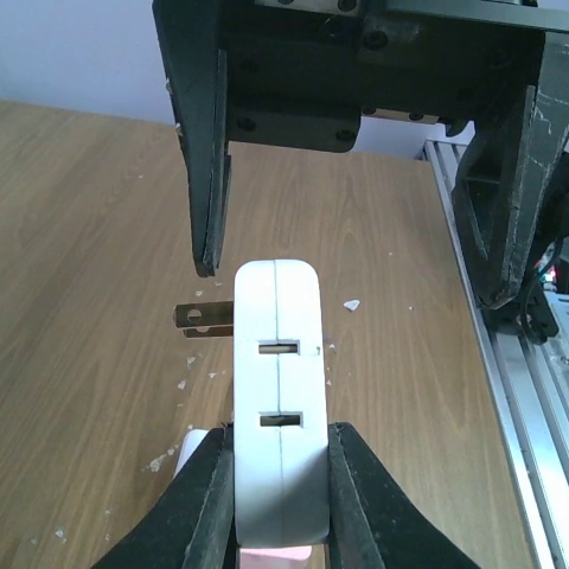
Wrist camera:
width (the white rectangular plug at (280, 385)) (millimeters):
16
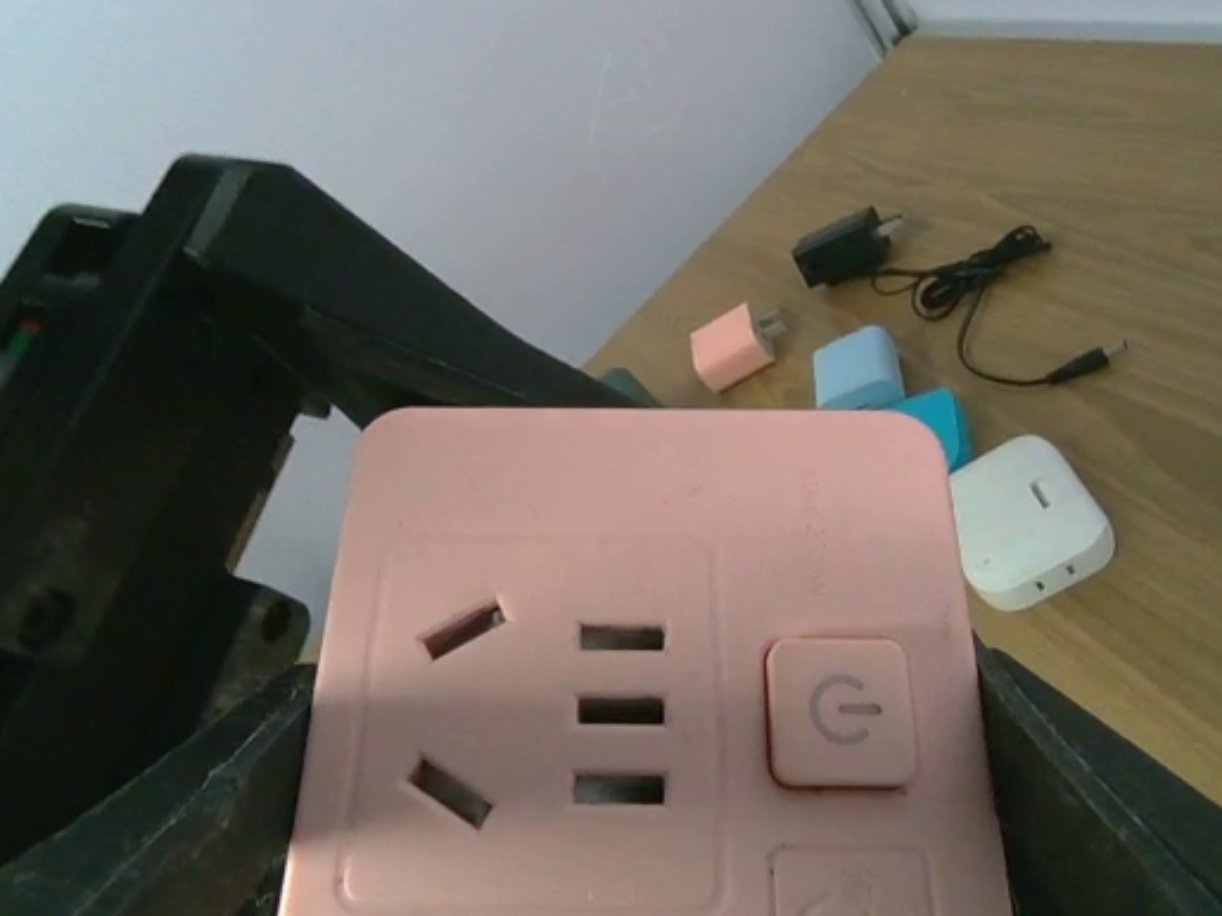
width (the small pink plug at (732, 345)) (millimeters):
40
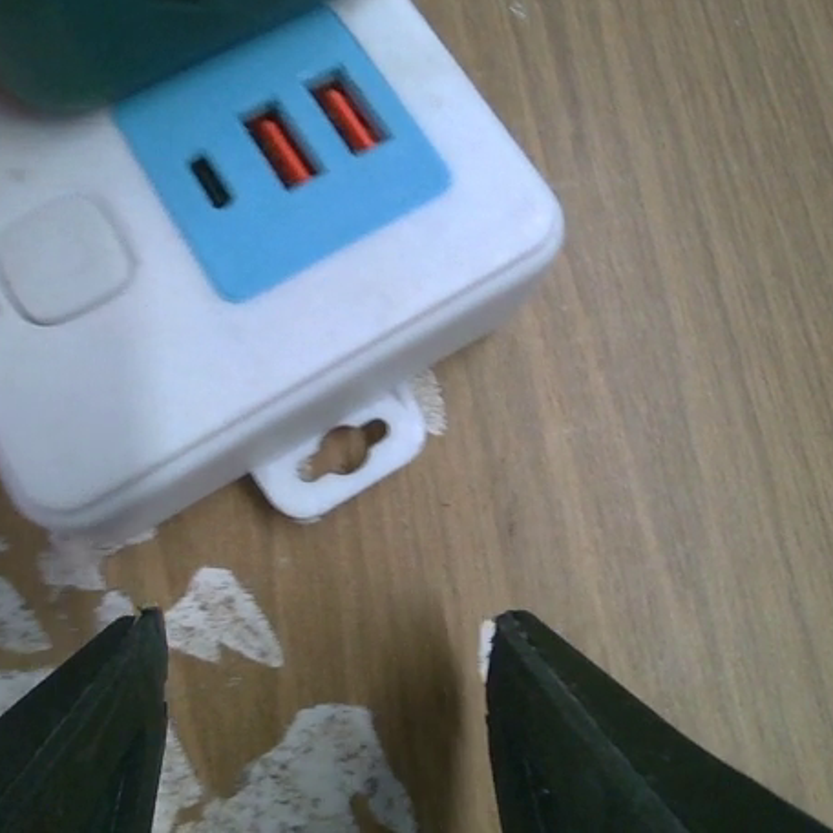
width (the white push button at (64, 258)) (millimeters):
15
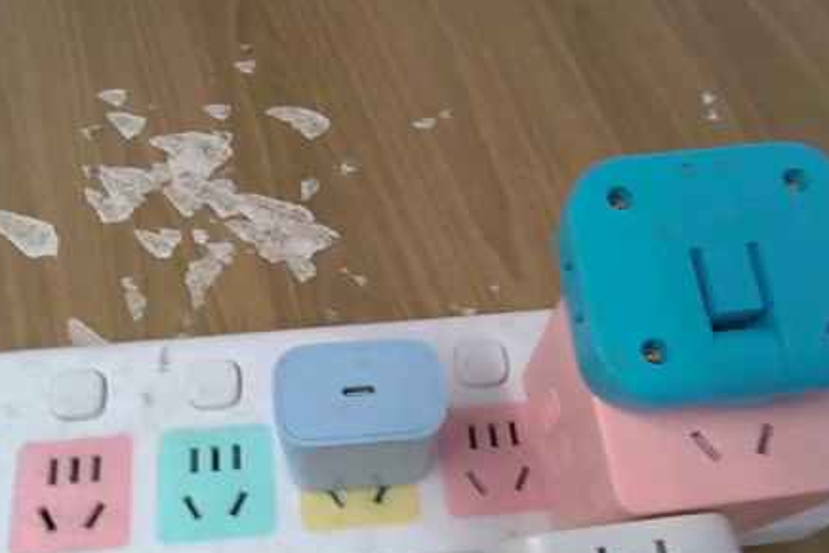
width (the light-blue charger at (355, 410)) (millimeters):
42
